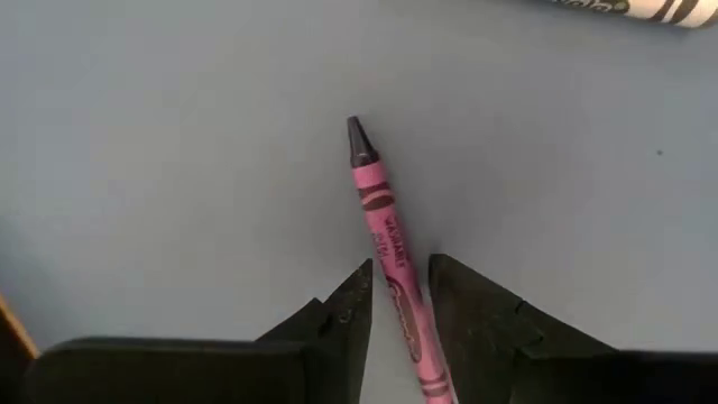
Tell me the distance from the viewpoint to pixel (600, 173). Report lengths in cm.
About 9.5 cm.
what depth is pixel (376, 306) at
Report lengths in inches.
About 4.3 in.
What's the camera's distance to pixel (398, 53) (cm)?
About 9.1 cm.
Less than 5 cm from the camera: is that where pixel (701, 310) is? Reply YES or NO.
NO.
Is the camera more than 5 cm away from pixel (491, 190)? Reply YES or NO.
YES.
